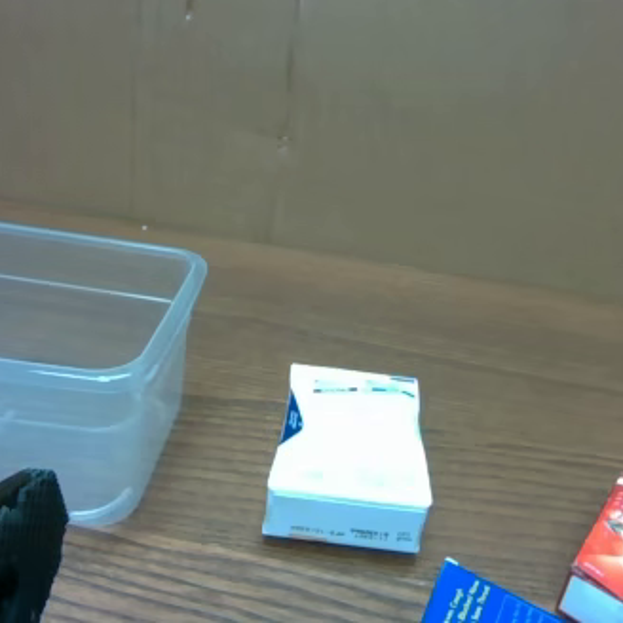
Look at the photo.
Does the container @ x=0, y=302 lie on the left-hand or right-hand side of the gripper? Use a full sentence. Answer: Horizontally, the container @ x=0, y=302 is offset from the gripper to the left.
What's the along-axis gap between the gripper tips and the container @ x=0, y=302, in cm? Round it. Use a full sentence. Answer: Projected onto the approach axis, the distance from the fingertips to the container @ x=0, y=302 comes to 27 cm.
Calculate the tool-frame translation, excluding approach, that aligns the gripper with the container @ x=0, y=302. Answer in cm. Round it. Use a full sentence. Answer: To center the container @ x=0, y=302 on the tool axis, the gripper moves 22 cm to the left and 10 cm down.
